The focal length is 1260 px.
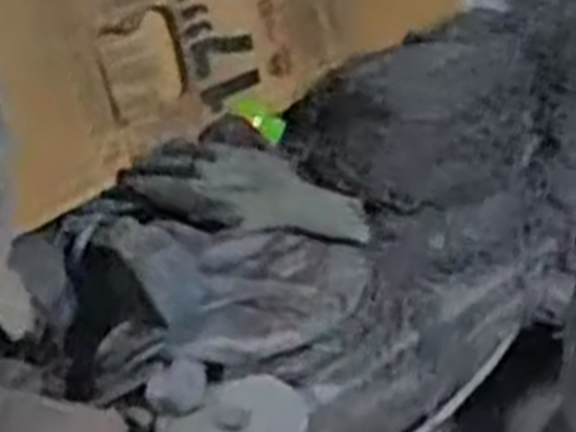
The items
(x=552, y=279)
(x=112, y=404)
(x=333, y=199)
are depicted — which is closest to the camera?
(x=112, y=404)

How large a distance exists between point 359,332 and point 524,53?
312 mm

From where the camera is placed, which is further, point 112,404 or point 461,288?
point 461,288

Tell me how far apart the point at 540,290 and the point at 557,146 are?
137 millimetres

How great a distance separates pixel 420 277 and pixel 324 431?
0.164 metres

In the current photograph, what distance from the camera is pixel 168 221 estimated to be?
1.023 meters

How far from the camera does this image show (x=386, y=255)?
3.511 ft

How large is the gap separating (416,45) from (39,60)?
0.337m

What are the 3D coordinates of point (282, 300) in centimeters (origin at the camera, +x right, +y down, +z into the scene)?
(-0.4, 6.7, 101.1)

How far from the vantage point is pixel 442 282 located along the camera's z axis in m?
1.122

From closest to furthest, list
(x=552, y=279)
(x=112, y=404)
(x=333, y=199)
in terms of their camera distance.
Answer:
(x=112, y=404) → (x=333, y=199) → (x=552, y=279)

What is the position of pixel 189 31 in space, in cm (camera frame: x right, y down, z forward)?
(-8.7, -16.3, 111.7)

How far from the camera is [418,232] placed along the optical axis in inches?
42.97

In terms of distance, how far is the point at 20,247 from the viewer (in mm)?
1020

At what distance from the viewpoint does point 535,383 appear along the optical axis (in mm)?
1344

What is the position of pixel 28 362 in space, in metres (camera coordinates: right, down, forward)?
(-0.207, 0.117, 1.004)

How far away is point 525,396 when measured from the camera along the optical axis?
135.2 cm

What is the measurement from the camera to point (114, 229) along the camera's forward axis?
103.1 centimetres

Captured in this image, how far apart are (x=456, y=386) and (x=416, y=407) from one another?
1.81 inches

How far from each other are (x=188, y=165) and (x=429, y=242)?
0.737ft

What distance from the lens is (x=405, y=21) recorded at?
137.8 centimetres

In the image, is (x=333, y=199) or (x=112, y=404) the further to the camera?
(x=333, y=199)
